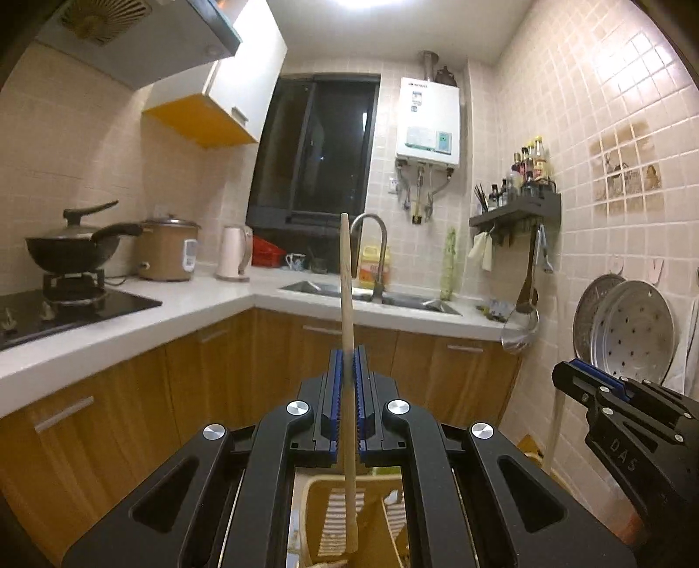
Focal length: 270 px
- At what distance from the camera does the rice cooker at (171, 251) appear?
- 83.0 cm
- At what distance from the camera does the white L-shaped counter at (210, 306) appear?
- 63.6 cm
- At what distance from the camera does the kettle at (234, 251) appear?
- 105.2 cm
- At what distance from the camera does the spot at pixel (437, 68) appear?
- 120.9 cm
- At what distance from the camera does the ladle at (522, 323) appear?
- 79.6 cm
- At what distance from the camera does the spot at pixel (473, 209) appear?
- 118.8 cm
- Does the spot at pixel (566, 310) or the spot at pixel (385, 181) sit farther from the camera?
- the spot at pixel (385, 181)
